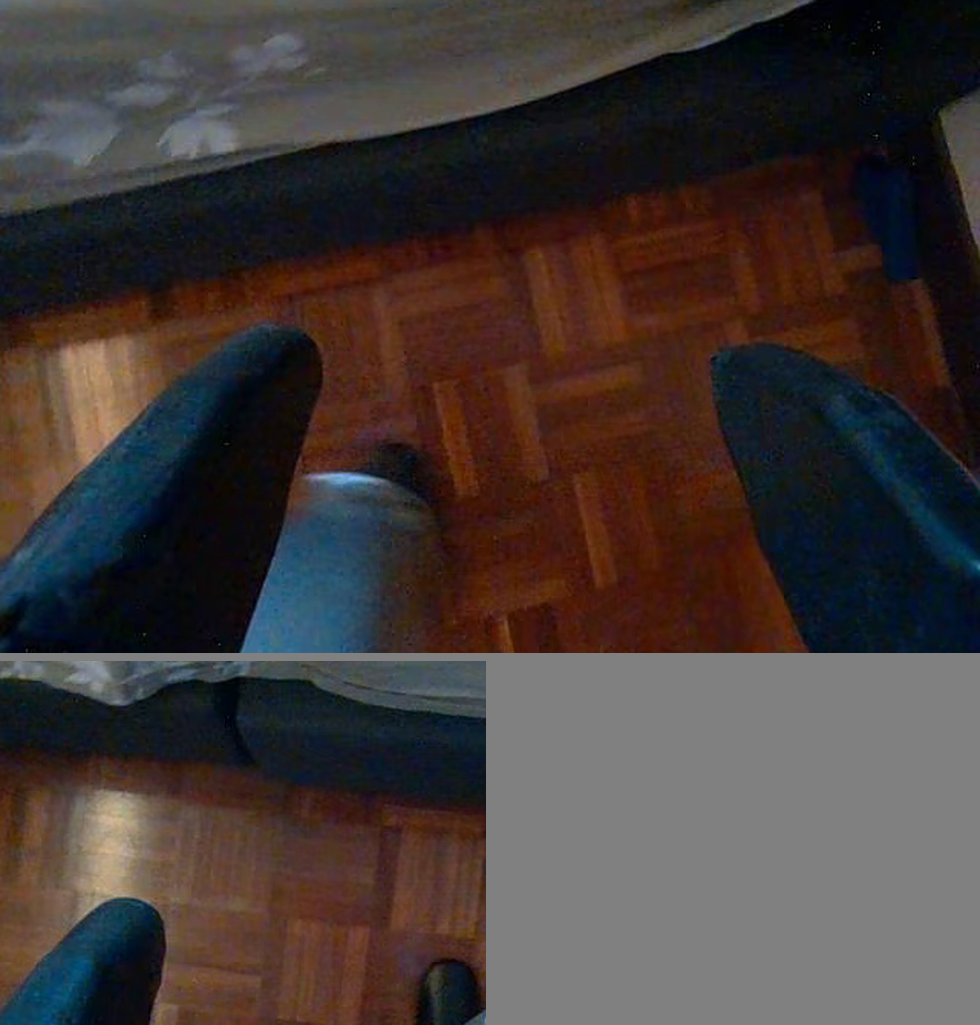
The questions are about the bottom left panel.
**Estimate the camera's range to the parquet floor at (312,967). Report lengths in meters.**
0.668 m

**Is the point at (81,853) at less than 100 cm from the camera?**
Yes

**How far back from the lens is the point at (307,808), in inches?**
26.9 in

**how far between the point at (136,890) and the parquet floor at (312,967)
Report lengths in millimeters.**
249 mm

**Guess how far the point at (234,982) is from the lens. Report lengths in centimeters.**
68.9 cm

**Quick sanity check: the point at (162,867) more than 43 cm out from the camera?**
Yes

